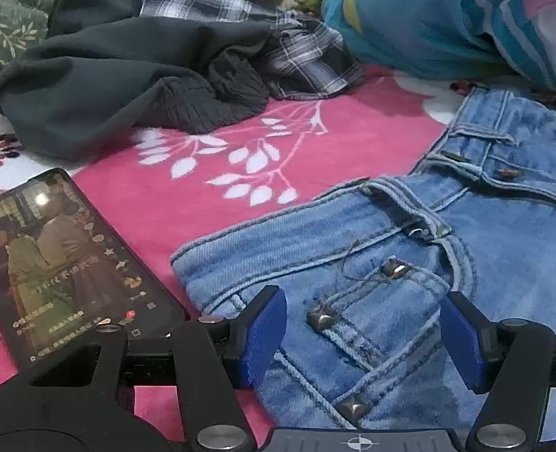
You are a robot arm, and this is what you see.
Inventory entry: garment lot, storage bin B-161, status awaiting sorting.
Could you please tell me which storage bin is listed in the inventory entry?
The storage bin listed is B-161.
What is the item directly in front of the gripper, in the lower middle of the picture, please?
A blue denim garment
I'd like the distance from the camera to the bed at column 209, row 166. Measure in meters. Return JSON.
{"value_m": 0.297}
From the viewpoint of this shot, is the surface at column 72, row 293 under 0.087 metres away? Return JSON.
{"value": false}
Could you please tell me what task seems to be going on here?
Handling or sorting clothes
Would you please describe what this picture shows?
A two-fingered gripper is over a blue denim garment on a pink floral sheet, with a dark decorated rectangular item on the left and other fabrics behind.
